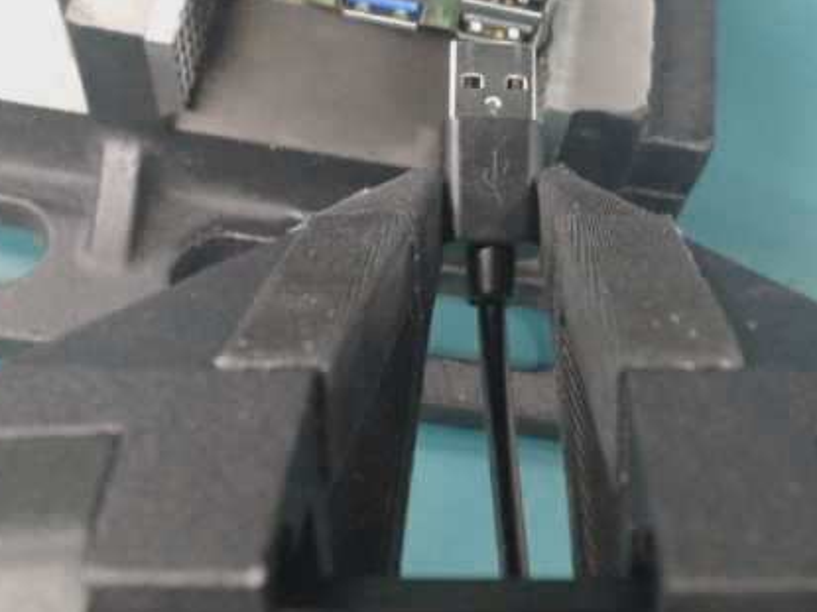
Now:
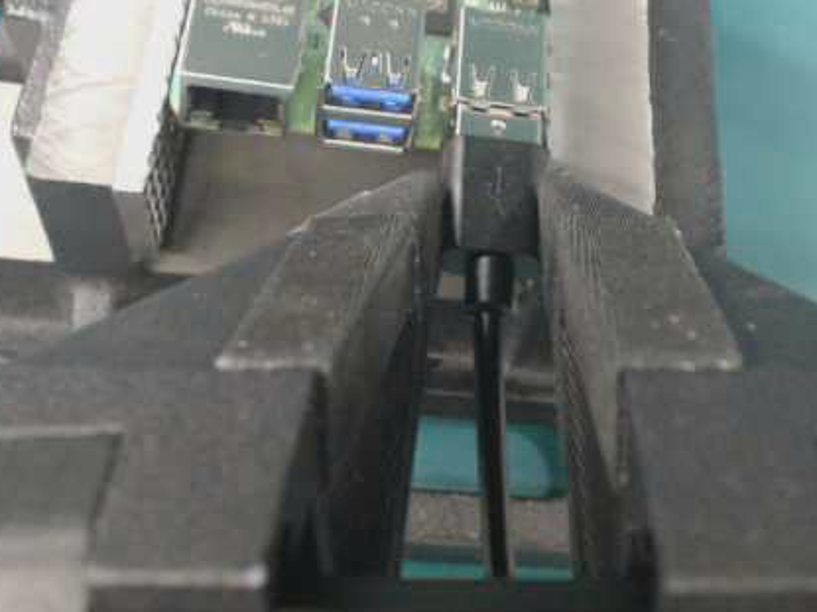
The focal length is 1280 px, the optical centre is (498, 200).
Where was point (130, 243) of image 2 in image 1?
[159, 98]
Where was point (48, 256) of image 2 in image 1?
[82, 107]
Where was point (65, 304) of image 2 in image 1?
[96, 156]
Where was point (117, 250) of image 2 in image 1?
[146, 106]
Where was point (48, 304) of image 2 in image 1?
[79, 155]
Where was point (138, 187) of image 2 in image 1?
[169, 40]
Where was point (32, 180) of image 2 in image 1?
[71, 26]
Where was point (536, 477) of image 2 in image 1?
[529, 352]
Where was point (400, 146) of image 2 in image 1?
[414, 21]
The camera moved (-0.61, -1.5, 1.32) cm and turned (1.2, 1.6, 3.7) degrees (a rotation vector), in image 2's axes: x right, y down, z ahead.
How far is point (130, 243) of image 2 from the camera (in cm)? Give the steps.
In image 1: (159, 98)
Lens distortion: small
Without the rotation = (159, 98) rotated by (-1.2, -1.6, -3.7) degrees = (116, 148)
Parallax in y = 148 − 243 = -95 px
Pixels from centre = 148 − 200 = -52 px
Depth = (focal length × move down − pixels from centre × move ahead) ÷ parallax = (1280 × (-1.5) − (-52) × 1.32) ÷ (-95) = (-1920 − (-68.64)) ÷ (-95) = -1851.36 ÷ (-95) = 19.5 cm
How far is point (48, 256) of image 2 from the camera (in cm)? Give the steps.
In image 1: (82, 107)
Lens distortion: small
Without the rotation = (82, 107) rotated by (-1.2, -1.6, -3.7) degrees = (38, 162)
Parallax in y = 162 − 256 = -94 px
Pixels from centre = 162 − 200 = -38 px
Depth = (focal length × move down − pixels from centre × move ahead) ÷ parallax = (1280 × (-1.5) − (-38) × 1.32) ÷ (-94) = (-1920 − (-50.16)) ÷ (-94) = -1869.84 ÷ (-94) = 19.9 cm
